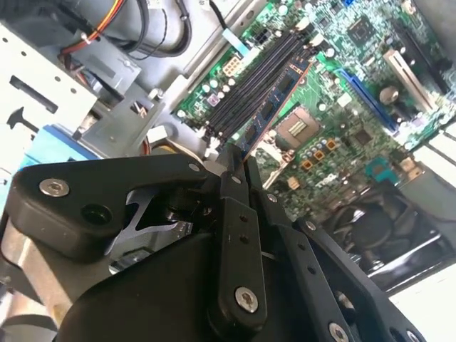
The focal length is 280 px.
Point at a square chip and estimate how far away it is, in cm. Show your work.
Position in the image: (361, 31)
Edges: (354, 23), (370, 39)
Apparent size = sqrt((370 - 354)^2 + (39 - 23)^2) = 23 px
Real size: about 2.3 cm
Distance = focal length * real size / apparent size = 280 * 2.3 / 23 = 28.0 cm
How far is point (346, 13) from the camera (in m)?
0.274
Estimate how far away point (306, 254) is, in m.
0.087
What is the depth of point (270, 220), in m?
0.104
